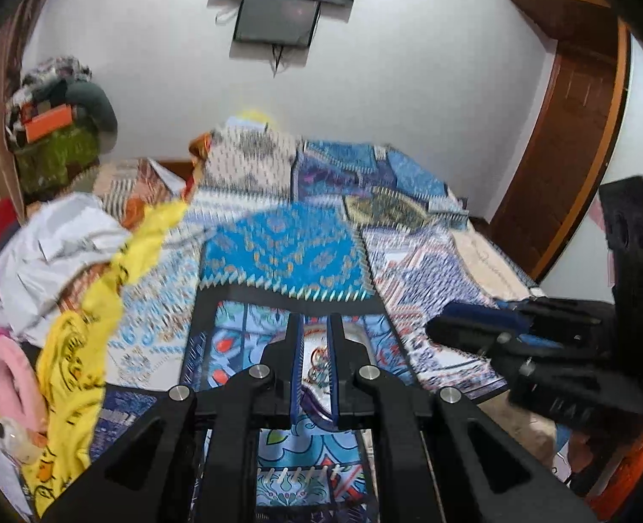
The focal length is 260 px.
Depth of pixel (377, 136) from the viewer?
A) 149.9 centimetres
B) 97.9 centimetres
A)

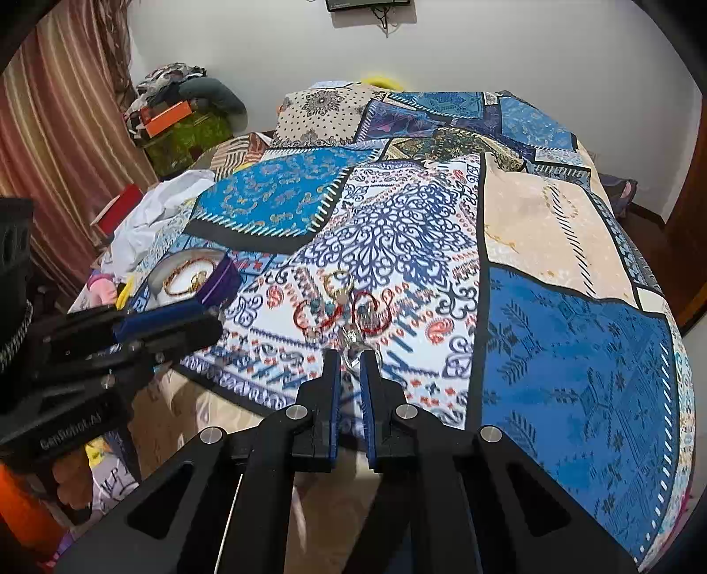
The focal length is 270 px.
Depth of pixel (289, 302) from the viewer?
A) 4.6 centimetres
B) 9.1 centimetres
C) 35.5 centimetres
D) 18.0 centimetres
D)

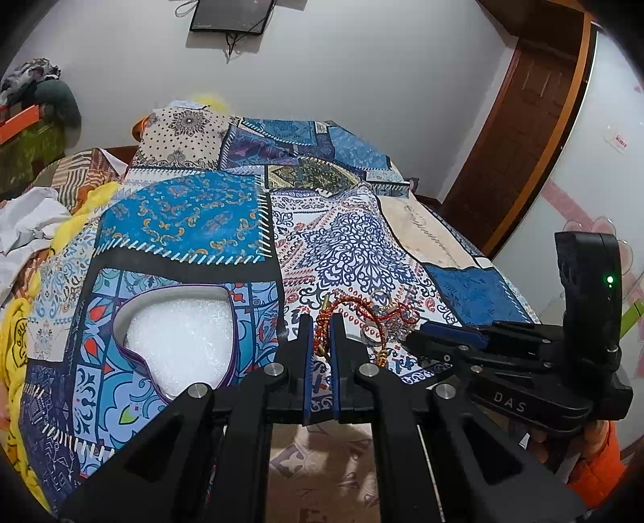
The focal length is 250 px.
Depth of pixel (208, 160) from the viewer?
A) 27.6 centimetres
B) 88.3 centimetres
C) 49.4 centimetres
C)

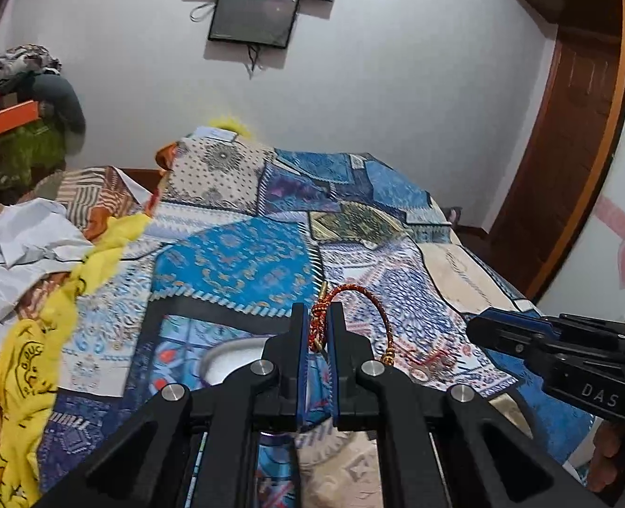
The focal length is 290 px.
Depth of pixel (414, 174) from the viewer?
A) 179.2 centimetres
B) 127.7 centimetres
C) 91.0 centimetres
A)

